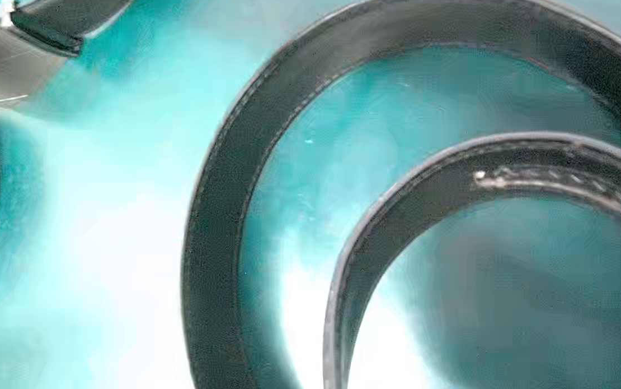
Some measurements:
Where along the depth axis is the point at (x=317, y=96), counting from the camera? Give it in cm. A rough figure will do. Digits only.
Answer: 17
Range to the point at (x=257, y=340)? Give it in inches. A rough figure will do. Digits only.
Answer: 7
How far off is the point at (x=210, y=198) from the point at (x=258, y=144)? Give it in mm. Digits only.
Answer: 32
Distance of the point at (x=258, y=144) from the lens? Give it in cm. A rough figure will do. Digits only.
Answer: 17
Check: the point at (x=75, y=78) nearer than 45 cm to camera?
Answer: yes
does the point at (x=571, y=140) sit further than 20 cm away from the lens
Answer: no
